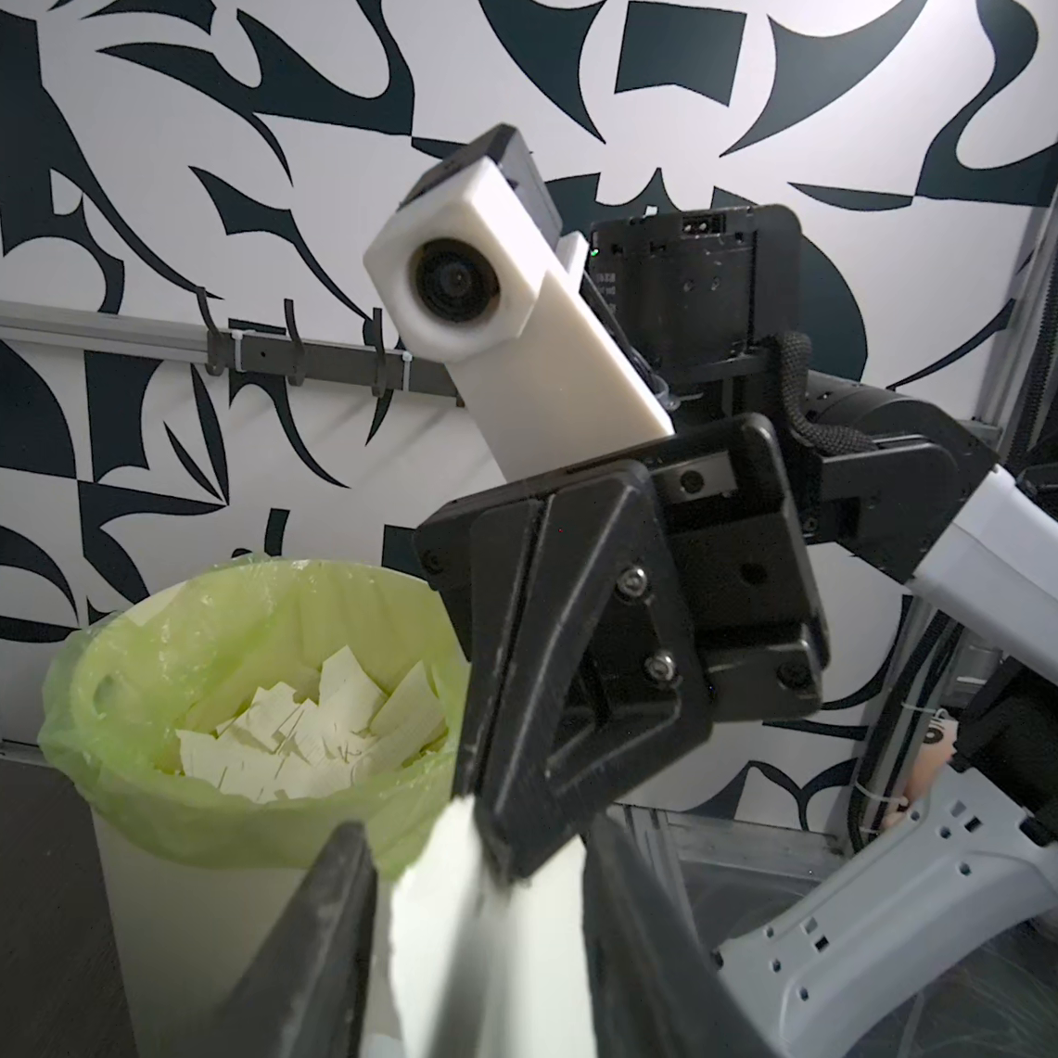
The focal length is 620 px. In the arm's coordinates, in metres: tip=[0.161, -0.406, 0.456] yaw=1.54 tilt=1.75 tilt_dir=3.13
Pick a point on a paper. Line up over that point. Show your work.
Paper: at (454, 951)
Going straight down, the gripper lands at: (464, 896)
Offset right in the picture ≈ -0.002 m
Offset up in the picture ≈ -0.005 m
Picture right, in the arm's axes = (cos(yaw), sin(yaw)) = (cos(1.54), sin(1.54)) = (0.031, 1.000)
Picture up, in the arm's axes = (-sin(yaw), cos(yaw)) = (-1.000, 0.031)
Move = offset right × picture right + offset up × picture up = -0.002 × (0.031, 1.000) + (-0.005) × (-1.000, 0.031) = (0.005, -0.002) m
Target = tip + move = (0.161, -0.406) + (0.005, -0.002) = (0.166, -0.408) m
Length of the move = √(0.005² + (-0.002)²) = 0.005 m
Lined up to begin with (within 0.02 m)? 0.005 < 0.02, so yes
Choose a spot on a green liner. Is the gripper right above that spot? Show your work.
Green liner: at (233, 642)
Going straight down, the gripper lands at: (464, 896)
Offset right in the picture ≈ -0.170 m
Offset up in the picture ≈ 0.361 m
Picture right, in the arm's axes = (cos(yaw), sin(yaw)) = (cos(1.54), sin(1.54)) = (0.031, 1.000)
Picture up, in the arm's axes = (-sin(yaw), cos(yaw)) = (-1.000, 0.031)
Move = offset right × picture right + offset up × picture up = -0.170 × (0.031, 1.000) + 0.361 × (-1.000, 0.031) = (-0.366, -0.159) m
Target = tip + move = (0.161, -0.406) + (-0.366, -0.159) = (-0.205, -0.565) m
Length of the move = √((-0.366)² + (-0.159)²) = 0.399 m
Lined up (within 0.02 m)? 0.399 ≥ 0.02, so no
